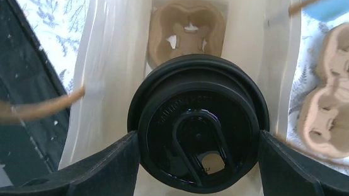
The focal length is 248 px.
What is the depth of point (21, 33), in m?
0.372
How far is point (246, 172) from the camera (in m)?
0.146
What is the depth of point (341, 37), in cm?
40.9
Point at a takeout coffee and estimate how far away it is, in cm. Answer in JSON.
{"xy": [198, 123], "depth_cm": 14.2}
